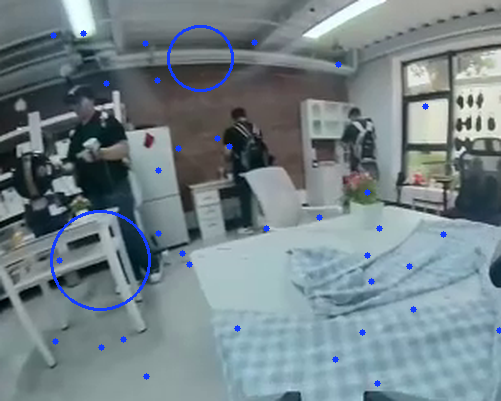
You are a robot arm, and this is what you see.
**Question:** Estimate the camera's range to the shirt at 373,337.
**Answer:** Around 8.1 inches

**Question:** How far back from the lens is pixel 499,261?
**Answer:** Around 4.9 inches

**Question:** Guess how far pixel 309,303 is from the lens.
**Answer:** Around 12.0 inches

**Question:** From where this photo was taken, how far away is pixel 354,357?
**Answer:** Around 7.5 inches

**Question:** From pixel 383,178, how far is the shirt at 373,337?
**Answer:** Around 177.6 inches

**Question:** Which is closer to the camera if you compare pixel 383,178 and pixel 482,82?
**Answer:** Pixel 482,82

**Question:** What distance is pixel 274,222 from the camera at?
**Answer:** Around 56.8 inches

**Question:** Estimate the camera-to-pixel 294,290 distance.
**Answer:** Around 13.7 inches

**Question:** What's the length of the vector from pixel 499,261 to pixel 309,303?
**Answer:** Around 9.2 inches

